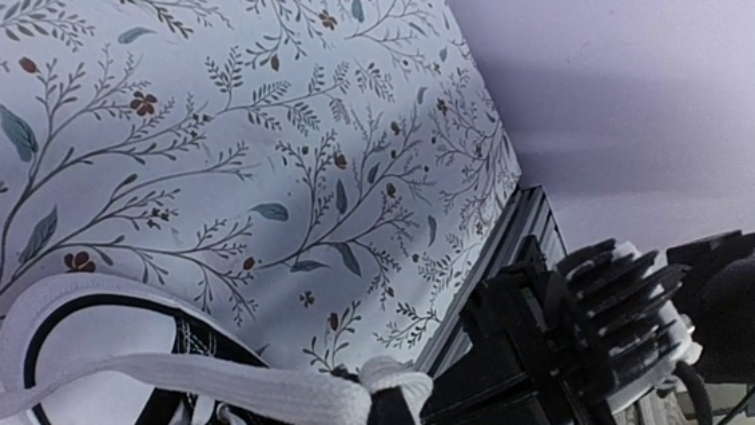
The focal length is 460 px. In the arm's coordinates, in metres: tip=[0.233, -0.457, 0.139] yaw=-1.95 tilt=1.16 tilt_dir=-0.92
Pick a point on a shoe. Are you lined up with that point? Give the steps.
Shoe: pixel (122, 345)
Where the gripper would land if it went straight down: (133, 358)
Offset right in the image: about -0.019 m
Offset up in the image: about 0.005 m
Image right, in the arm's axes = (cos(yaw), sin(yaw)) = (cos(-1.95), sin(-1.95)) = (-0.370, -0.929)
Image up, in the arm's axes = (-sin(yaw), cos(yaw)) = (0.929, -0.370)
Move = offset right * image right + offset up * image up = -0.019 * (-0.370, -0.929) + 0.005 * (0.929, -0.370) = (0.012, 0.016) m
New position = tip + move = (0.233, -0.457) + (0.012, 0.016) = (0.245, -0.441) m
Length of the move = sqrt(0.012^2 + 0.016^2) = 0.02000 m
Lined up (within 0.02 m)? 0.02000 >= 0.02, so no
